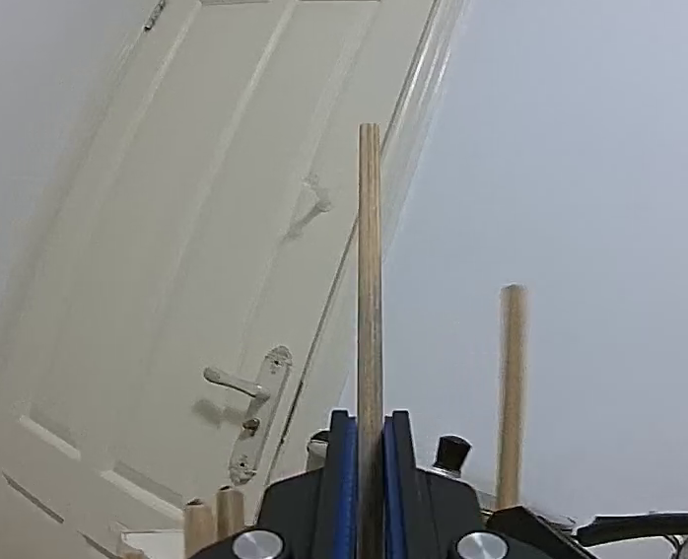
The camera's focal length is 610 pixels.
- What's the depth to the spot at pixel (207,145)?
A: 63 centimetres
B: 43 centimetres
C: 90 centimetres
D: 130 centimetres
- D
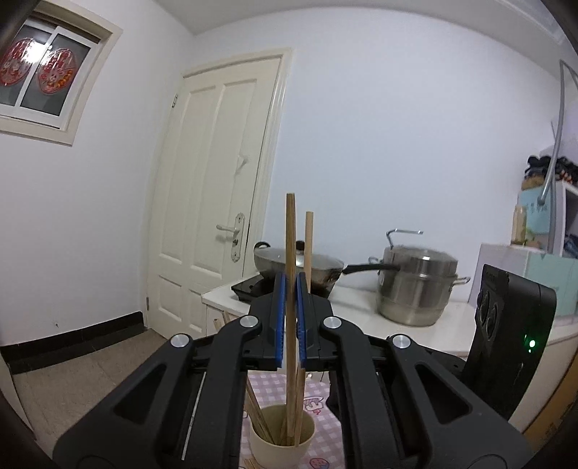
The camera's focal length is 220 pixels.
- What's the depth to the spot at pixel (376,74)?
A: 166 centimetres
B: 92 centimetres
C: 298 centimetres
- B
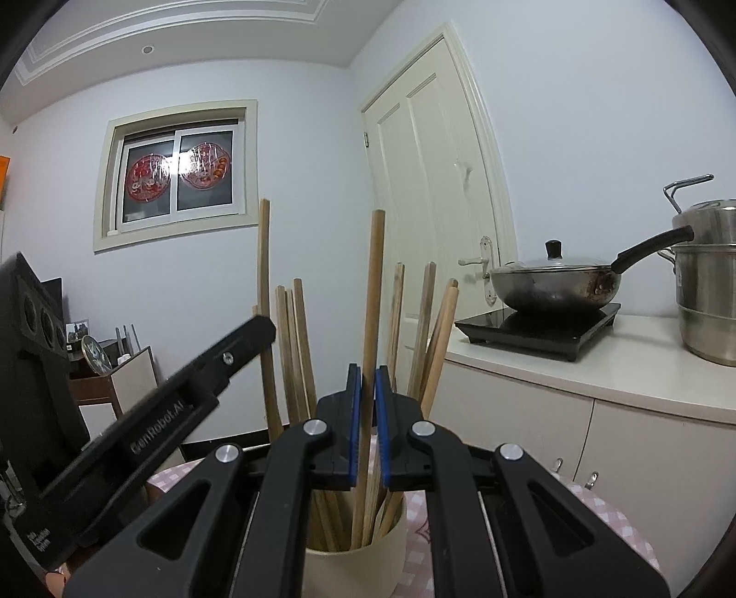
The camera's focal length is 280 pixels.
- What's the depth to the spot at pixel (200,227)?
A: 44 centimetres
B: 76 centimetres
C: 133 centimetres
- C
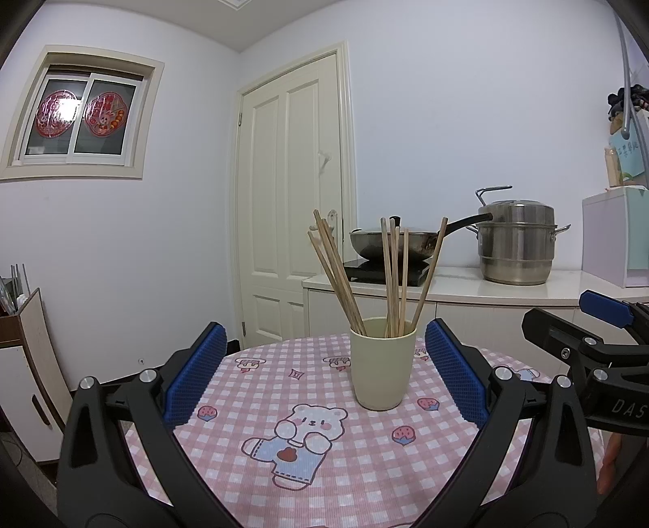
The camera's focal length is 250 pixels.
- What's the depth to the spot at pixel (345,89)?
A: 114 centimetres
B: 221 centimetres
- A
